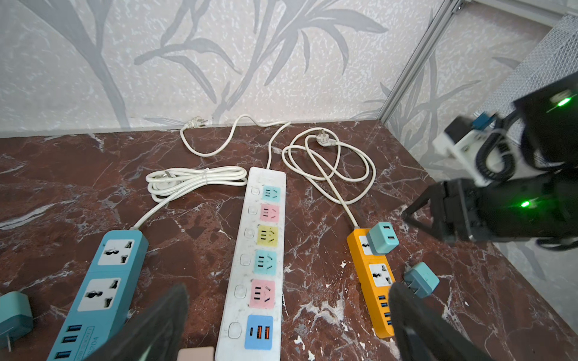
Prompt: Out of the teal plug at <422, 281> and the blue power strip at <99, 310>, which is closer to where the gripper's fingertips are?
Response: The blue power strip.

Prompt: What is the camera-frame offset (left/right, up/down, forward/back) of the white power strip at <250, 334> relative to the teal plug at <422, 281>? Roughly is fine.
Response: Left 29 centimetres, down 2 centimetres and back 10 centimetres.

